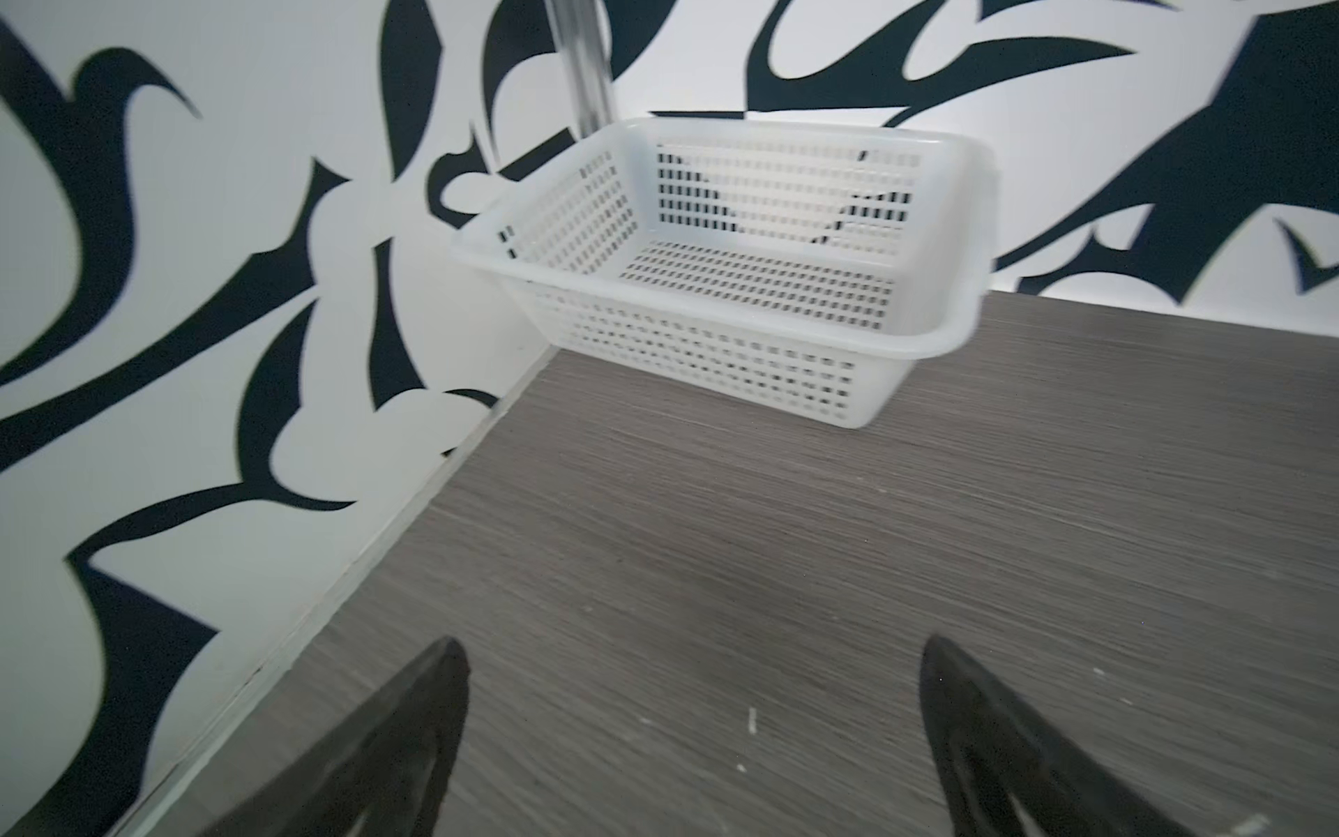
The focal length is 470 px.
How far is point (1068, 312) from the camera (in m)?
0.384
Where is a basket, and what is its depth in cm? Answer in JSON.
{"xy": [764, 263], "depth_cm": 47.4}
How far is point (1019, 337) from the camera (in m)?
0.371
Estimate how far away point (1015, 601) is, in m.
0.242
